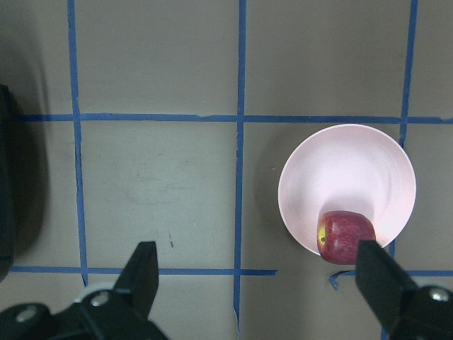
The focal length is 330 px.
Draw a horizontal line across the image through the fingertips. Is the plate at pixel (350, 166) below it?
No
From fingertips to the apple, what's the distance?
12.1 inches
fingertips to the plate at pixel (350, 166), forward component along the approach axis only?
13.3 inches
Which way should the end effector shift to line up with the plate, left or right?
Right
